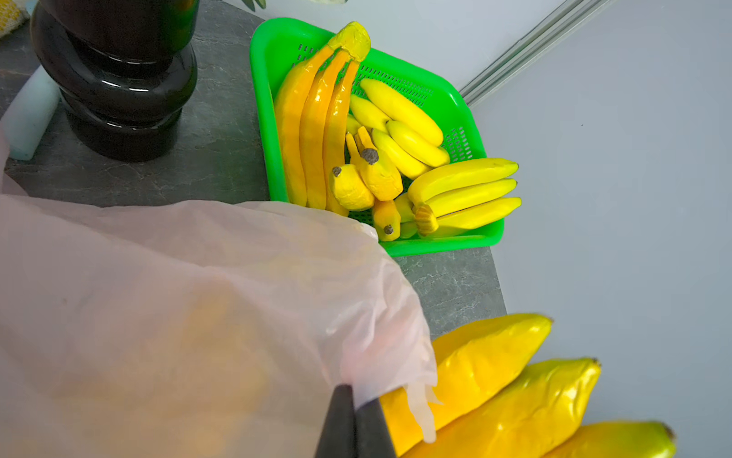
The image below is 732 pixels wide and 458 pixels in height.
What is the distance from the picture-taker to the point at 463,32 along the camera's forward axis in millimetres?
597

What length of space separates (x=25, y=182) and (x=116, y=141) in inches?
2.93

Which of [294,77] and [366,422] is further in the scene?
[294,77]

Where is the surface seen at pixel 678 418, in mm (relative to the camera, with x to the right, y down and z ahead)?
(442, 253, 466)

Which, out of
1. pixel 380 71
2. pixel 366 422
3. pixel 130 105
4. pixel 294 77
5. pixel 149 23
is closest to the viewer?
pixel 366 422

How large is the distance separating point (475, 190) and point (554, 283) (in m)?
0.274

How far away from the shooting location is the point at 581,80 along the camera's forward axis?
1.911ft

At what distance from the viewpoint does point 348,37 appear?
34.5 cm

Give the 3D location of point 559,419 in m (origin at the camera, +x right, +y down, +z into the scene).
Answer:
(0.077, 0.072, 0.129)

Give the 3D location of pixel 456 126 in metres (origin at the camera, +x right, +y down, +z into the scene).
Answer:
(0.153, -0.164, 0.535)

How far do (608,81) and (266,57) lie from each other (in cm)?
57.2

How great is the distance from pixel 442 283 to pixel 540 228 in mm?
249

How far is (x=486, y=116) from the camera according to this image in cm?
71.9

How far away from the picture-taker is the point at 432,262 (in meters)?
0.511

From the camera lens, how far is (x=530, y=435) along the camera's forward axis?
0.134m

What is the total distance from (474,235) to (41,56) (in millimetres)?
489

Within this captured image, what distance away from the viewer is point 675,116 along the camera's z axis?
1.601 feet

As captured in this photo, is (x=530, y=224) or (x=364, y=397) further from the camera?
(x=530, y=224)

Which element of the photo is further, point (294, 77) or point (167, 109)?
point (294, 77)

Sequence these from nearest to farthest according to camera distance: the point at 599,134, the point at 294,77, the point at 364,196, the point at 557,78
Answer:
the point at 364,196
the point at 294,77
the point at 599,134
the point at 557,78

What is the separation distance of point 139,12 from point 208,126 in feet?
0.623

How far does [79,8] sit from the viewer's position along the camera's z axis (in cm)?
15.9

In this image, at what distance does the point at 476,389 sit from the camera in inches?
5.45
